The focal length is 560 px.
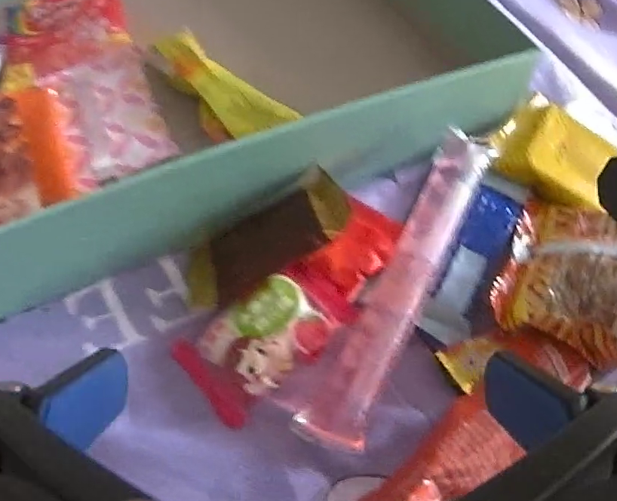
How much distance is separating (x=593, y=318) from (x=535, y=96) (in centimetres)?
16.3

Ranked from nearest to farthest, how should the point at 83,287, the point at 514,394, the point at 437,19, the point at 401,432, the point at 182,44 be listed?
the point at 514,394 < the point at 401,432 < the point at 83,287 < the point at 182,44 < the point at 437,19

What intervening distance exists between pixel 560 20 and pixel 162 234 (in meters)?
0.342

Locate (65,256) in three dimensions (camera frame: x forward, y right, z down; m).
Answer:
(0.212, -0.098, 0.003)

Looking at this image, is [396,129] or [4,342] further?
[396,129]

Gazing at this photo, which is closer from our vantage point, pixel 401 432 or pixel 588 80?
pixel 401 432

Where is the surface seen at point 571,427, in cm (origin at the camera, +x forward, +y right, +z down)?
(8.1, 4.3, 2.9)

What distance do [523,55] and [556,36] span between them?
136mm

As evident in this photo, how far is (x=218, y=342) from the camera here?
0.215m

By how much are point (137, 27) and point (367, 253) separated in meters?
0.218

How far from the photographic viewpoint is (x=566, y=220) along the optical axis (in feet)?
0.796

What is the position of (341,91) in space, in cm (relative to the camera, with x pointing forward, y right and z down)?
(30.7, 1.9, -8.9)

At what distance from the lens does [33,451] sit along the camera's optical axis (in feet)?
0.237

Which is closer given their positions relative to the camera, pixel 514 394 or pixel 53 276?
pixel 514 394

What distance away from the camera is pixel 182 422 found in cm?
20.8

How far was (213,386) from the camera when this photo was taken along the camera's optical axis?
8.35 inches

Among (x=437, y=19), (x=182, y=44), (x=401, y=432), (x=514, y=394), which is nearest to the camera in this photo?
(x=514, y=394)

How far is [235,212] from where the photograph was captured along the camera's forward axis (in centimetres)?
24.4

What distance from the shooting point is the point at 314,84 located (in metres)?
0.309

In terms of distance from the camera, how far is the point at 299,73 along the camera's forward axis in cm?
31.3

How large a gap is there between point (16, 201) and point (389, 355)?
0.165 metres

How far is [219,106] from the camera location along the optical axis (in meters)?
0.264

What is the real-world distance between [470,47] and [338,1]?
10.2cm
